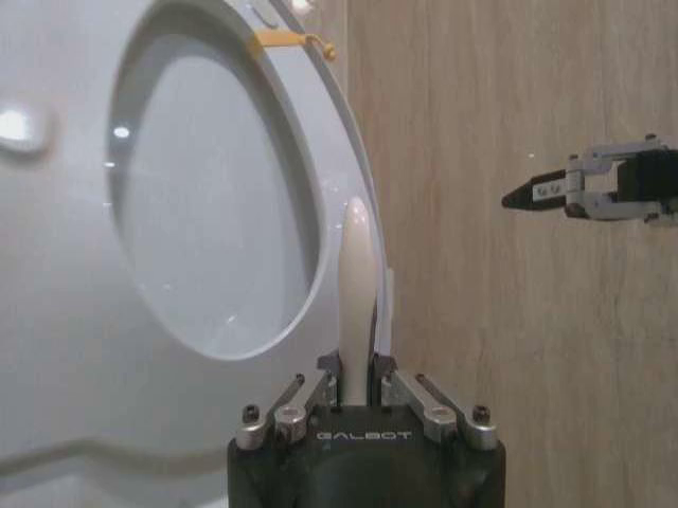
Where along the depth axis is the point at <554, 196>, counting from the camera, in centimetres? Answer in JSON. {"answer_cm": 27.0}
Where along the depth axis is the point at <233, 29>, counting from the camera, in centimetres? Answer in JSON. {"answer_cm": 41.4}
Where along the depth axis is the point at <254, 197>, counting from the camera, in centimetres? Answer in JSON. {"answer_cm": 40.2}
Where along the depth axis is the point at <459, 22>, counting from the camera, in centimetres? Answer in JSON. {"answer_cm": 74.6}
